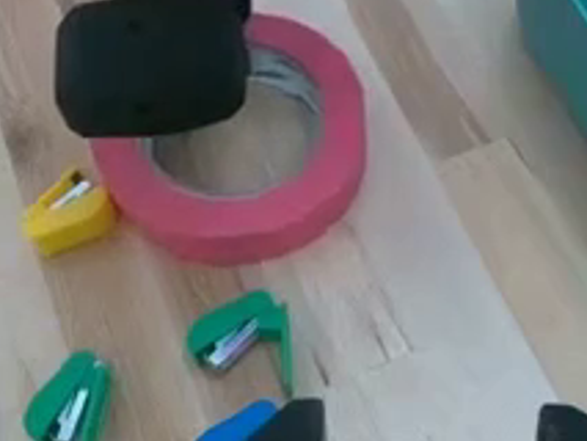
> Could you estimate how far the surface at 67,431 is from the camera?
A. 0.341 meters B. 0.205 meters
A. 0.341 meters
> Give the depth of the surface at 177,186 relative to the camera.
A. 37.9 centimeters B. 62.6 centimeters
A. 37.9 centimeters
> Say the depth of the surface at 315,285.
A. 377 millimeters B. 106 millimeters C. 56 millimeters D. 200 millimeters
A. 377 millimeters
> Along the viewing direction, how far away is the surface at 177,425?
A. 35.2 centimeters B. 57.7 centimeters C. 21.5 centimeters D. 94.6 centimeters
A. 35.2 centimeters
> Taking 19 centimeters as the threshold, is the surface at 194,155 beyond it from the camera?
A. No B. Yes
B. Yes
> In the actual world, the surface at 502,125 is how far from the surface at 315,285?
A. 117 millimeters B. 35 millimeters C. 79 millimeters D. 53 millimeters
A. 117 millimeters
